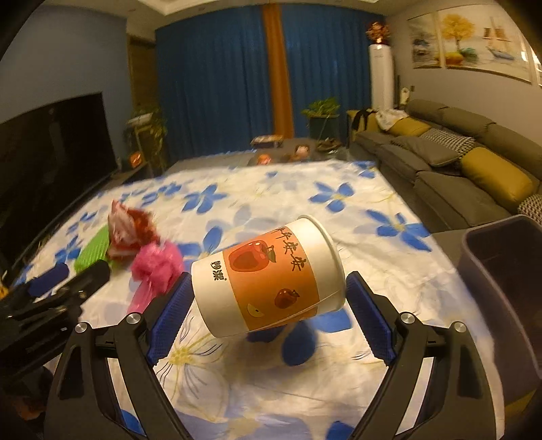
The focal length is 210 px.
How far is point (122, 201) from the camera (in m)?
0.416
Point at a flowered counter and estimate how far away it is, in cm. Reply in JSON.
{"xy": [305, 190], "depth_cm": 36.3}
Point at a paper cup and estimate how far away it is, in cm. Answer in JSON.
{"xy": [271, 276], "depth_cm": 10.2}
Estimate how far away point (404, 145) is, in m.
1.433
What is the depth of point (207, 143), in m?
2.900
